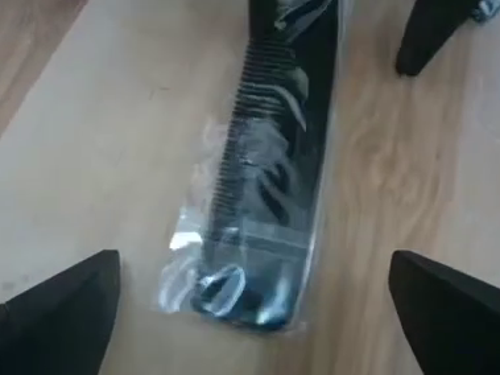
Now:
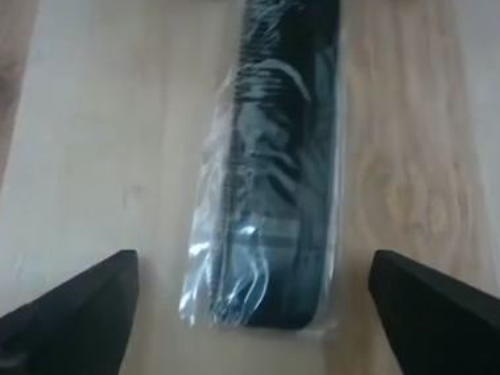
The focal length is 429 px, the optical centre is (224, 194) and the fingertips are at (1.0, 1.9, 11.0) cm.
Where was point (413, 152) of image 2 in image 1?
[404, 135]
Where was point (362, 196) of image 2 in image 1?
[350, 156]
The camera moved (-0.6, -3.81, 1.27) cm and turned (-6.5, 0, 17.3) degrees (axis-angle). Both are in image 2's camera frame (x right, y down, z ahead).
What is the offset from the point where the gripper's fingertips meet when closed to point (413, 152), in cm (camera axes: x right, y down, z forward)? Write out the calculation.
Same point in image 1: (404, 135)
Lens distortion: small
With the camera's turn undone = (404, 135) rotated by (6.5, 0, -17.3) degrees = (375, 32)
Disparity in y = 32 − 152 = -120 px
Pixels from centre = 32 − 194 = -162 px
Depth = (focal length × move down − pixels from centre × move ahead) ÷ disparity = (429 × (-3.81) − (-162) × 1.27) ÷ (-120) = (-1634.49 − (-205.74)) ÷ (-120) = -1428.75 ÷ (-120) = 11.9 cm
Right of the camera = (x − centre x) × depth ÷ focal length = (413 − 224) × 11.9 ÷ 429 = 5.2 cm
Down from the camera = (y − centre y) × depth ÷ focal length = (152 − 194) × 11.9 ÷ 429 = -1.2 cm
From the fingertips = (right, down, depth) − fingertips = (5.2, -1.2, 11.9) − (1.0, 1.9, 11.0) = (4.2, -3.1, 0.9) cm
Between the fingers? no
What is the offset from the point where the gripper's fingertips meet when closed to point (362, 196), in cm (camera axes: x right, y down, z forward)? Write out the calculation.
Same point in image 1: (350, 156)
Lens distortion: small
With the camera's turn undone = (350, 156) rotated by (6.5, 0, -17.3) degrees = (328, 70)
Disparity in y = 70 − 196 = -126 px
Pixels from centre = 70 − 194 = -124 px
Depth = (focal length × move down − pixels from centre × move ahead) ÷ disparity = (429 × (-3.81) − (-124) × 1.27) ÷ (-126) = (-1634.49 − (-157.48)) ÷ (-126) = -1477.01 ÷ (-126) = 11.7 cm
Right of the camera = (x − centre x) × depth ÷ focal length = (362 − 224) × 11.7 ÷ 429 = 3.8 cm
Down from the camera = (y − centre y) × depth ÷ focal length = (196 − 194) × 11.7 ÷ 429 = 0.1 cm
From the fingertips = (right, down, depth) − fingertips = (3.8, 0.1, 11.7) − (1.0, 1.9, 11.0) = (2.8, -1.8, 0.7) cm
Between the fingers? maybe
